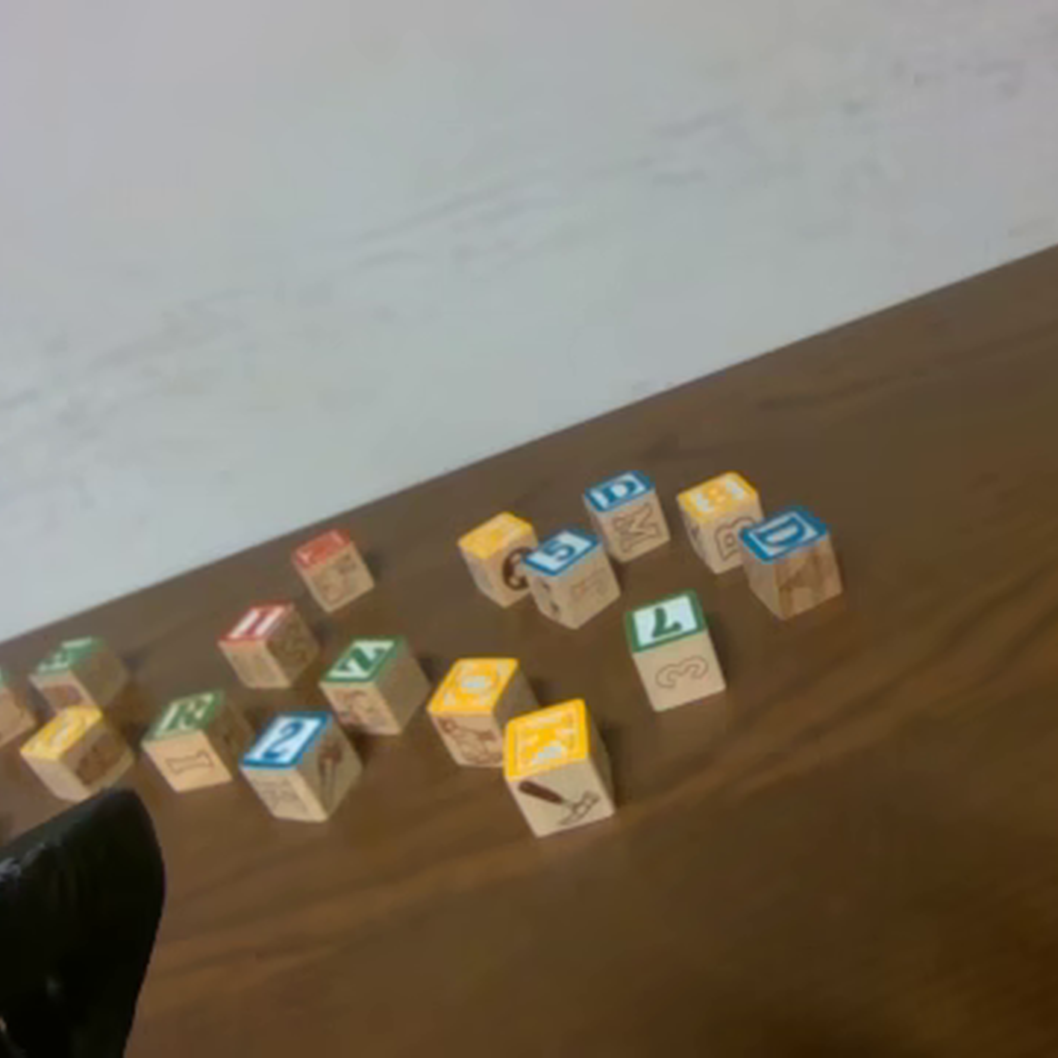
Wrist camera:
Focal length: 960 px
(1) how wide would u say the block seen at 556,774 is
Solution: Around 3.4 cm
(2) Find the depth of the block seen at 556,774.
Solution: Around 32.1 cm
